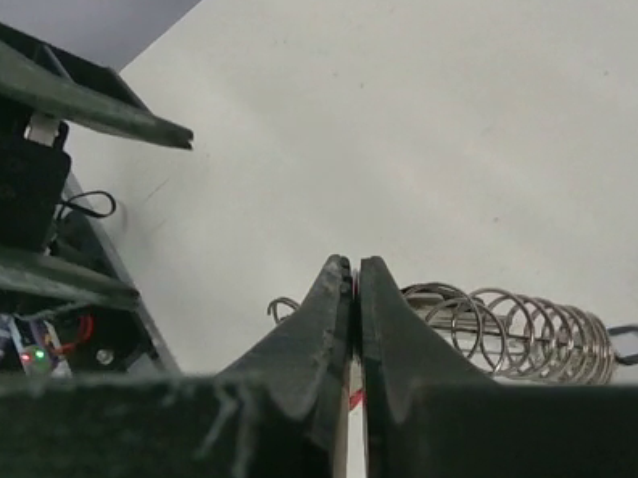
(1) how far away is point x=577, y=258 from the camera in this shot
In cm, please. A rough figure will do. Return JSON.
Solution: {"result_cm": 41}
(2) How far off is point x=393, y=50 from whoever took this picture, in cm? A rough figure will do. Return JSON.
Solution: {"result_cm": 57}
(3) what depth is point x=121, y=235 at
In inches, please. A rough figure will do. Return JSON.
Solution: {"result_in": 24}
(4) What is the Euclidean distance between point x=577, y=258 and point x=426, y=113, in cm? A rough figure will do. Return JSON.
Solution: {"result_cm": 18}
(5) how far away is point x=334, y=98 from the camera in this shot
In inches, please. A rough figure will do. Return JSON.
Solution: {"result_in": 22}
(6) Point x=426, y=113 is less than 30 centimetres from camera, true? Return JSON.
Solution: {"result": false}
